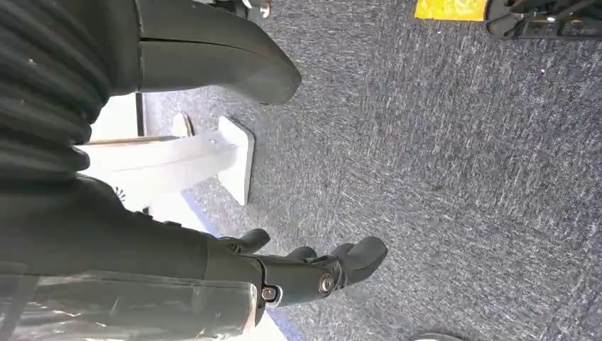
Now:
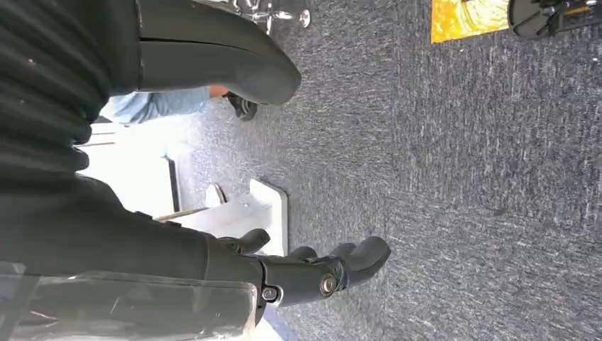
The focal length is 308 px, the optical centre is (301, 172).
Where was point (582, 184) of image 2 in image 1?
[504, 176]
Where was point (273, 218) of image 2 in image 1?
[238, 158]
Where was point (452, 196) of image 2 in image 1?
[402, 167]
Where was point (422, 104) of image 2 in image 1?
[393, 77]
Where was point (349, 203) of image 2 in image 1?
[311, 156]
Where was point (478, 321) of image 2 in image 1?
[400, 273]
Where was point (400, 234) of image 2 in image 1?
[352, 192]
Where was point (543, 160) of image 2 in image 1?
[480, 150]
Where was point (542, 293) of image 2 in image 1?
[452, 258]
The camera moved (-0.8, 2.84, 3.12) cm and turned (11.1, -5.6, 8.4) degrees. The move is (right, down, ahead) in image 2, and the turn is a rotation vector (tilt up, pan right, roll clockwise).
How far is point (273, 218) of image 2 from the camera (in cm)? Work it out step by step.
In image 1: (238, 158)
Lens distortion: small
Corrected for the turn = (238, 158) rotated by (-11.1, 5.6, -8.4) degrees = (271, 225)
Parallax in y = 225 - 218 = 7 px, too small to triangulate
Depth ≈ 103.5 cm
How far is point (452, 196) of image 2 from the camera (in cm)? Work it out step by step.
In image 1: (402, 167)
Lens distortion: small
Corrected for the turn = (402, 167) rotated by (-11.1, 5.6, -8.4) degrees = (440, 210)
Parallax in y = 210 - 196 = 14 px
Pixels from centre = 210 - 172 = 38 px
Depth = (focal length * move down - pixels from centre * move ahead) / parallax = (308 * 2.84 - 38 * 3.12) / 14 = (874.72 - 118.56) / 14 = 756.16 / 14 = 54.0 cm
